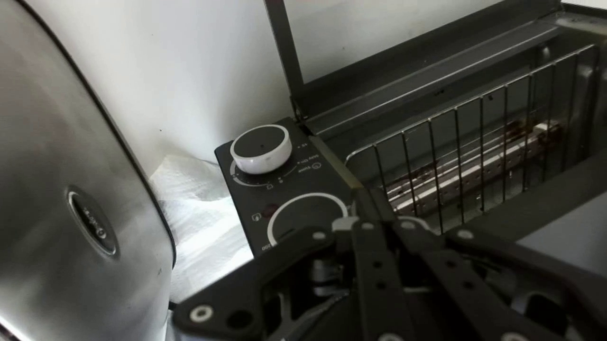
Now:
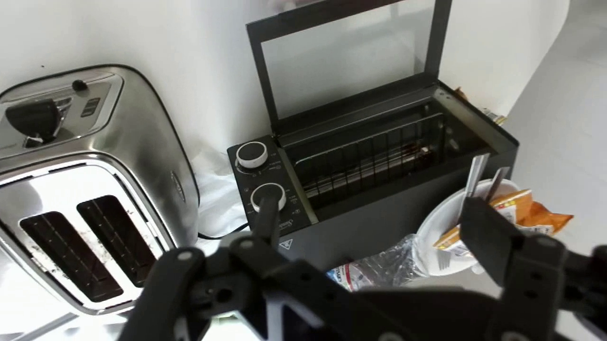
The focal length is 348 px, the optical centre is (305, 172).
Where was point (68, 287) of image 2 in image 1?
out of view
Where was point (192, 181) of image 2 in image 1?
[156, 217]
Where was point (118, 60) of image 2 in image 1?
out of view
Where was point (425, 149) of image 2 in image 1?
[543, 127]
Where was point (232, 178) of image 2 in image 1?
[229, 204]
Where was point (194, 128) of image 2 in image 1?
[150, 114]
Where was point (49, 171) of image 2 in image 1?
out of view
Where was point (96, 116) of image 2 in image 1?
out of view
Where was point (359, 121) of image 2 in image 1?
[443, 78]
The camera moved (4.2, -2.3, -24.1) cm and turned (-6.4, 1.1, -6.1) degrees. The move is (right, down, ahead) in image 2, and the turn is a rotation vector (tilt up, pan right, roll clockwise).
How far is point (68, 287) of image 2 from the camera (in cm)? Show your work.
Same point in image 1: out of view, so can't triangulate
Depth by eye ≈ 37.7 cm
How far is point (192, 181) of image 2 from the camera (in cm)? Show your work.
Same point in image 1: (156, 217)
Lens distortion: small
With the camera's turn undone = (156, 217) rotated by (6.4, -1.1, 6.1) degrees = (147, 162)
Shift in x = 147 - 192 = -45 px
Pixels from centre = 147 - 305 = -158 px
Depth = (focal length * move right - pixels from centre * move ahead) / shift = (348 * 4.2 - (-158) * (-24.1)) / (-45) = (1461.6 - 3807.8) / (-45) = -2346.2 / (-45) = 52.1 cm
